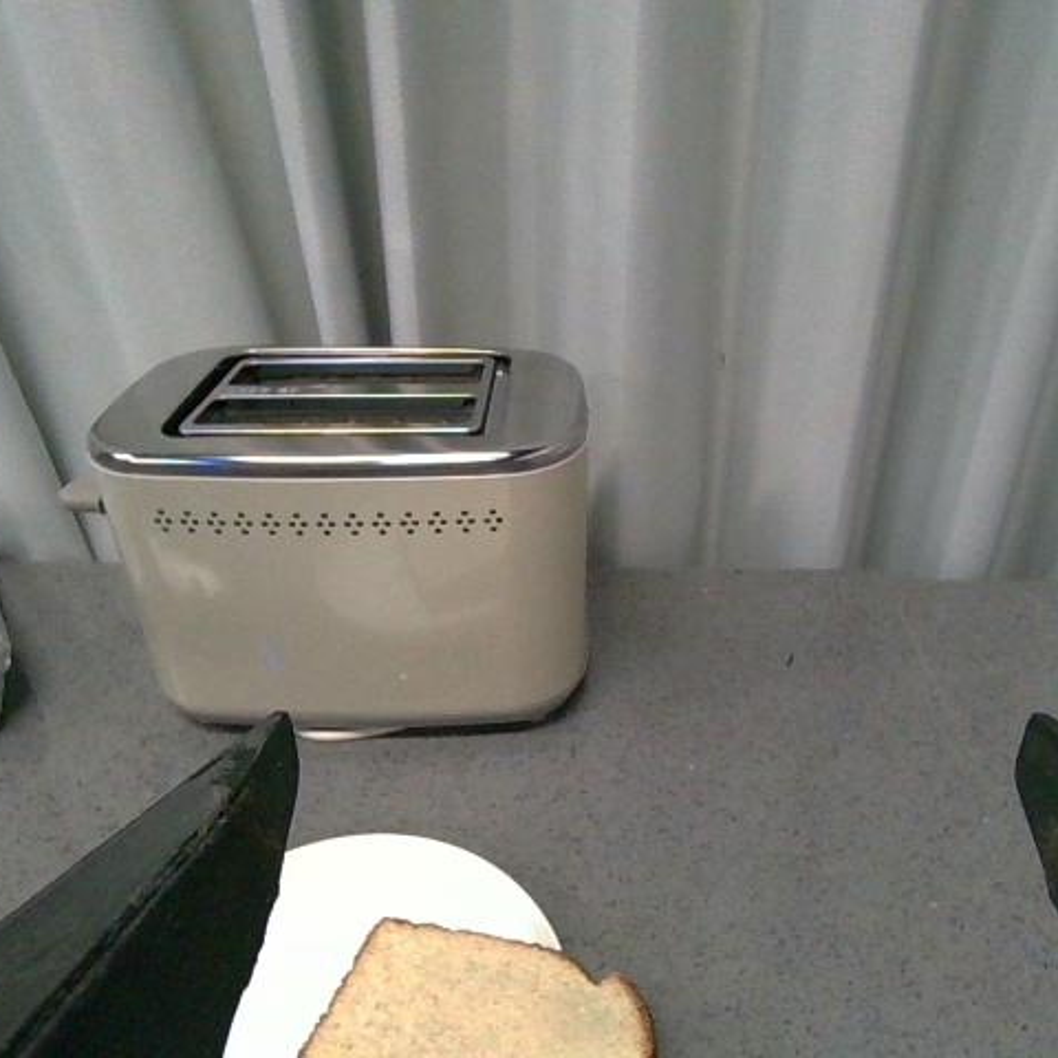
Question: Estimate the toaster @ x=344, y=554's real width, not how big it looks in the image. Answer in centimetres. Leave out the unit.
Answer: 23.6

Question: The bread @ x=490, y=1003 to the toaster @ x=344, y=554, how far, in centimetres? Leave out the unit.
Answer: 21.0

